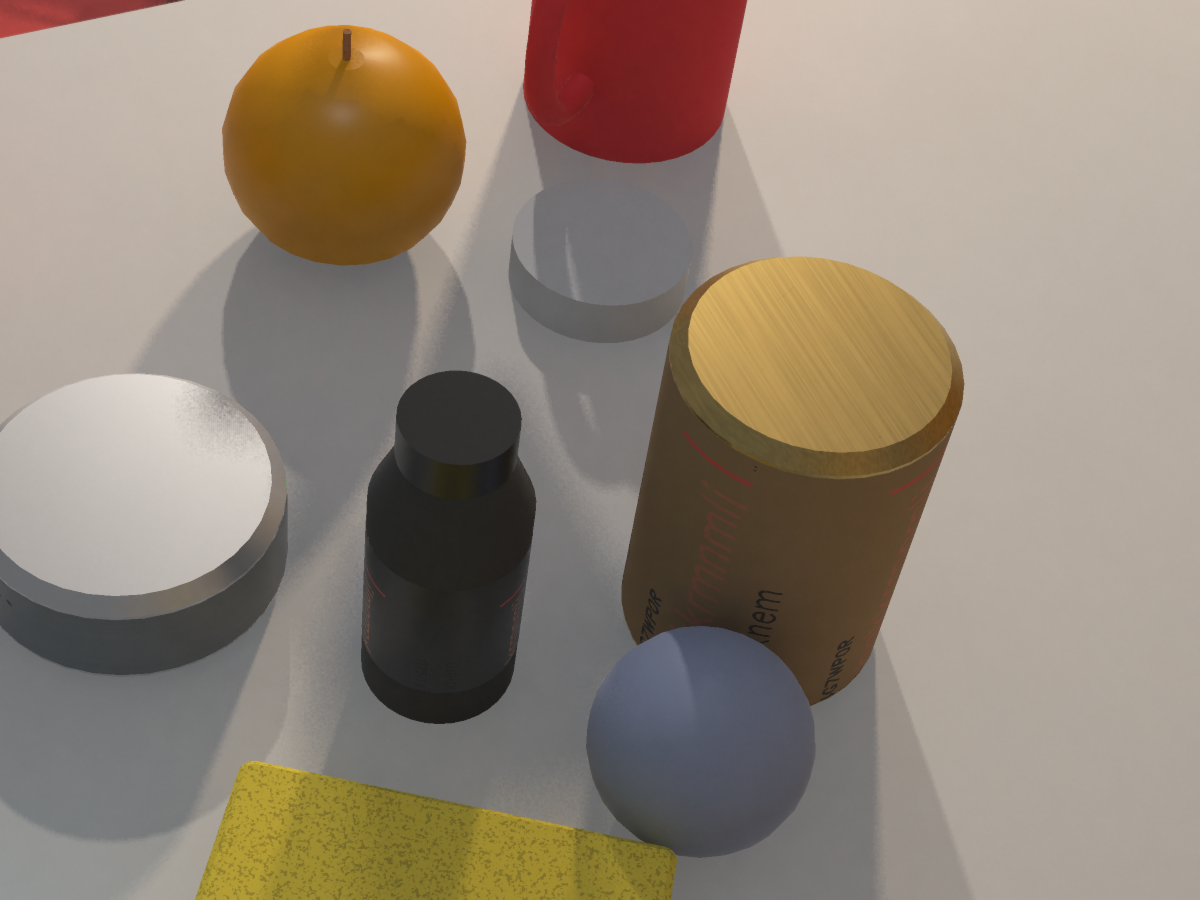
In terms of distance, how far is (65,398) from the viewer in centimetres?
56.8

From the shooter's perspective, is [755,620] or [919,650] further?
[919,650]

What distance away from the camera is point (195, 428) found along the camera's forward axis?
22.28 inches

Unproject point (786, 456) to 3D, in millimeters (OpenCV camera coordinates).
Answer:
(44, 2, 485)

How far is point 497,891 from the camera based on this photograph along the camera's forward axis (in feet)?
1.624

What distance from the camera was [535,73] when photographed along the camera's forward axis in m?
0.645

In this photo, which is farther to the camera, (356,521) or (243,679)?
(356,521)

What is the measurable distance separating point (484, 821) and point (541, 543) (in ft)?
0.367

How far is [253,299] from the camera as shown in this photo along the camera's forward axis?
0.648 m

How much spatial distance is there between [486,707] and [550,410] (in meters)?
0.112

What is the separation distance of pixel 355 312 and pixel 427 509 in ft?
0.556

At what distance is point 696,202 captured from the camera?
70.0 cm

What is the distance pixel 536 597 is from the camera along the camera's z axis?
58.5cm

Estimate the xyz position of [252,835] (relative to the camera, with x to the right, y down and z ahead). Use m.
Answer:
(-0.084, 0.093, 0.497)

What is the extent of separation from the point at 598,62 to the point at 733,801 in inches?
11.09

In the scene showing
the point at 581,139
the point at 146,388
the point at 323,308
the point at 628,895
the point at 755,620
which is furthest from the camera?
the point at 581,139

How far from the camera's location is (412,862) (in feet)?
1.632
